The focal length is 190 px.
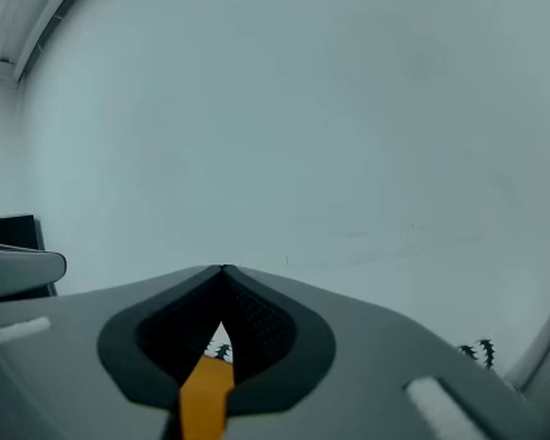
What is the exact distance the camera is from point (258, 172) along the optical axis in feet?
1.315

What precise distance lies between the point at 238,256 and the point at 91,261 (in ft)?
2.708

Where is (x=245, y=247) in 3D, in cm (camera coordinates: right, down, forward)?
(-6.5, 6.3, 45.1)

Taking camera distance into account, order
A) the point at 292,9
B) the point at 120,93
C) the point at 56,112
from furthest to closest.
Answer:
the point at 56,112 > the point at 120,93 > the point at 292,9

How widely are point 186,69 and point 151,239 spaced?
51.5 cm

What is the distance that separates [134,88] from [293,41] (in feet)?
1.667

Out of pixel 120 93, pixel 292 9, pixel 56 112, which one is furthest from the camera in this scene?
pixel 56 112

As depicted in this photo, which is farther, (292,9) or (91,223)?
(91,223)

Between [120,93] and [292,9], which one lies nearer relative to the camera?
[292,9]

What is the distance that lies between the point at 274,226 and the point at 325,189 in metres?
0.130

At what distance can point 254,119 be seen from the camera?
1.223 feet

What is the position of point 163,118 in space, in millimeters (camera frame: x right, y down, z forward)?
(-297, -273, 420)

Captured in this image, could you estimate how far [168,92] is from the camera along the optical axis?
0.397m

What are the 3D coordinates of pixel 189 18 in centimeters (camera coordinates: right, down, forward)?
(-20.8, -55.7, 32.4)

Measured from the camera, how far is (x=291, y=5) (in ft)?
0.925

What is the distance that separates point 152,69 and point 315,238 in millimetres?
643

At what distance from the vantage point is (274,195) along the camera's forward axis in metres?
0.407

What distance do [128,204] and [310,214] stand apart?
563mm

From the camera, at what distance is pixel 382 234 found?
1.238 ft

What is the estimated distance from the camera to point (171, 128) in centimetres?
42.3

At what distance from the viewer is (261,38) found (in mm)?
318

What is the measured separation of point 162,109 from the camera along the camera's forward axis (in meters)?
0.414
